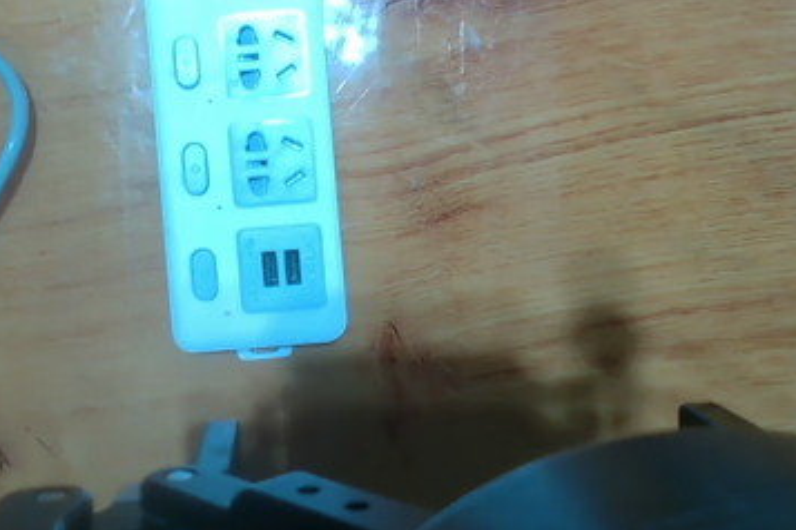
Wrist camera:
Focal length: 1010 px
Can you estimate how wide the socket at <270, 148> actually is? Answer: Looks like 3.3 cm.
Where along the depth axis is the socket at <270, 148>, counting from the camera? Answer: Looks like 39.4 cm.
